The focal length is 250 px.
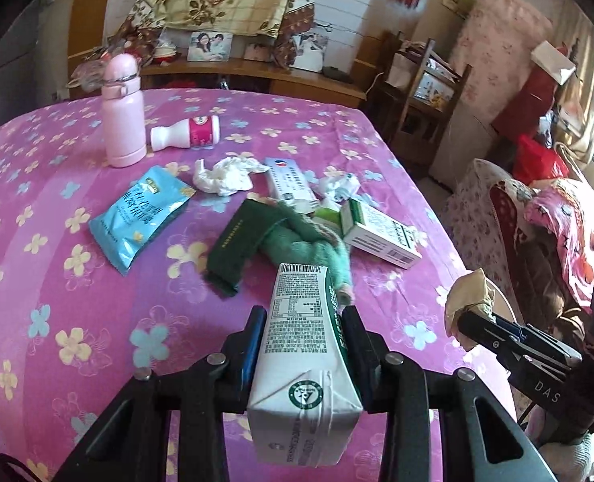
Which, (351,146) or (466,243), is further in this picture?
(466,243)

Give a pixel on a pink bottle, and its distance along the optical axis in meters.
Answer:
[123,110], 0.230 meters

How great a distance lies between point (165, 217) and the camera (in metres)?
0.23

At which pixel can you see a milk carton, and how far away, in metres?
[302, 355], 0.077 metres

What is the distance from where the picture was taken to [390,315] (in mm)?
235

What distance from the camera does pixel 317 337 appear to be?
8.5 cm

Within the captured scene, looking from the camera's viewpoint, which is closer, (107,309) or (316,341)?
(316,341)

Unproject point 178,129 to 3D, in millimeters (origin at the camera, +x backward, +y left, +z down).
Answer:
(-316, 179, -170)

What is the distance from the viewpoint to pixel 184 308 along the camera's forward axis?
191mm

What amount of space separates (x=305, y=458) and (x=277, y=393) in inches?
1.52

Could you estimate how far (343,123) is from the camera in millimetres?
589

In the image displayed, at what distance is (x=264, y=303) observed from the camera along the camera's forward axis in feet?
0.70

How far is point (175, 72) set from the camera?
0.98m

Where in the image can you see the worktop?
(81,314)

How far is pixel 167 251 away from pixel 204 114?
0.37m

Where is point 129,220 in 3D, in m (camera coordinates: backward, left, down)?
(-0.206, 0.169, -0.022)

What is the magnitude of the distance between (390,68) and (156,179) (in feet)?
5.39

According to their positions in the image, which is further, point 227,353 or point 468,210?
point 468,210

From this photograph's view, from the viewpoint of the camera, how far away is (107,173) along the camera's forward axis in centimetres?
27.4

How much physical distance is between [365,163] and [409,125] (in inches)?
46.62
